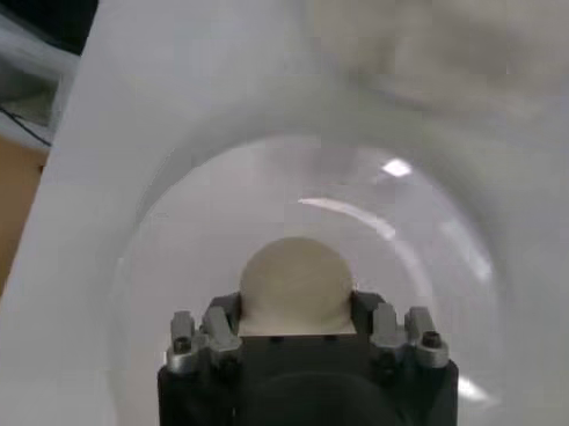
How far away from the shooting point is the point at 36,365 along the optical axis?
30.7 cm

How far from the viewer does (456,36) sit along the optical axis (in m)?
0.34

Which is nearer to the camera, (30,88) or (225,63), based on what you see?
(225,63)

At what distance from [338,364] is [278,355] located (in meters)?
0.02

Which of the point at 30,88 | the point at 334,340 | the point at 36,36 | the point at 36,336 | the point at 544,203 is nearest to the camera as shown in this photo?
the point at 334,340

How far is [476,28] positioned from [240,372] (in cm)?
35.6

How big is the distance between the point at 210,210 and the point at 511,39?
0.31 metres

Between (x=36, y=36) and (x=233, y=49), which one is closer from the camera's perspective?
(x=233, y=49)

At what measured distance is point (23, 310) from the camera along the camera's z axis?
309 mm

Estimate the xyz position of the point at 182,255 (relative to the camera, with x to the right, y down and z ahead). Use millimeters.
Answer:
(-82, 34, 306)

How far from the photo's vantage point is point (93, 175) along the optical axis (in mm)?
317

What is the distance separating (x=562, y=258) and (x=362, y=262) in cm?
18.9

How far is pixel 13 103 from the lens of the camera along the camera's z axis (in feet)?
2.92

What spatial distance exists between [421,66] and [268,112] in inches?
5.56

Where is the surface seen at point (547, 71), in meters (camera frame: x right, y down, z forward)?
(0.242, -0.131, 0.349)

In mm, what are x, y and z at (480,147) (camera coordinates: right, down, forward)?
(176, -59, 342)

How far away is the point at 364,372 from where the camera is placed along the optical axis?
0.471ft

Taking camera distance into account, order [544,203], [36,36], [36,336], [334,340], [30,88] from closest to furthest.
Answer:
[334,340]
[36,336]
[544,203]
[36,36]
[30,88]

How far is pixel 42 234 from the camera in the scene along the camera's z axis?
31.2 centimetres

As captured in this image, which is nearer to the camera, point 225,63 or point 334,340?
point 334,340

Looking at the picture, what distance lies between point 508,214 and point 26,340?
42.6 centimetres

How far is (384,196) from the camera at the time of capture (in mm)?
318

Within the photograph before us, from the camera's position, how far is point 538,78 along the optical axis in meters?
0.35
